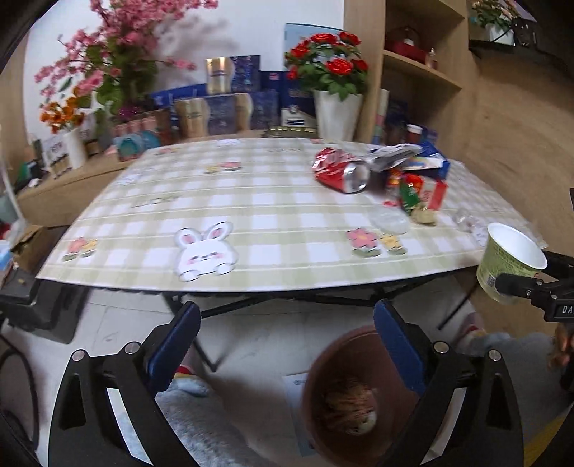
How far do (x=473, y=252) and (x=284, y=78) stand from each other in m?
0.89

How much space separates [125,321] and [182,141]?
729 millimetres

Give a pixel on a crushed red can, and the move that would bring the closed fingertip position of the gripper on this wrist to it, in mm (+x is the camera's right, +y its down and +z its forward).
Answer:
(341, 171), offset (92, -145, 212)

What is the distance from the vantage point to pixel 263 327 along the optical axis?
685 millimetres

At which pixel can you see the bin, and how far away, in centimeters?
[344, 395], 39.6 centimeters

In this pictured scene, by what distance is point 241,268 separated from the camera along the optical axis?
22.8 centimetres

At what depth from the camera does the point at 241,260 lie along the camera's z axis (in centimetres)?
23.7

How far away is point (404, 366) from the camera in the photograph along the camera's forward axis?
6.7 centimetres

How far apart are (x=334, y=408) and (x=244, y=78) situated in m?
1.07

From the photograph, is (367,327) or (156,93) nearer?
(367,327)

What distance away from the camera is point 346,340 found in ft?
1.06

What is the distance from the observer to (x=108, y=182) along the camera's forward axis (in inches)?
25.12

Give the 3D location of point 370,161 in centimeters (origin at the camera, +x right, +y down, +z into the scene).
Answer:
(13.0, -11.9, 30.6)

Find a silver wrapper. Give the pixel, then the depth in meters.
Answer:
[391,156], 0.307 meters

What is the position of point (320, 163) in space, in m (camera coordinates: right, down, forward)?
(0.064, -0.134, 0.379)

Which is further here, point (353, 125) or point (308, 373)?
point (353, 125)

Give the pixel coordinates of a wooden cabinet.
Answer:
(423,54)

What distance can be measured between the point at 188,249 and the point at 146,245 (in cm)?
6.5

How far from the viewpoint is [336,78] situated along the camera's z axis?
0.53m

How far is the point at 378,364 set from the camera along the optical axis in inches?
15.46

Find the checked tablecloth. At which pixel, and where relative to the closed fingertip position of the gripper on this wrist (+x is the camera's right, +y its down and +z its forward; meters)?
(215, 201), offset (-0.108, -0.092, 0.197)

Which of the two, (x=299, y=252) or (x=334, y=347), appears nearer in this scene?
(x=299, y=252)
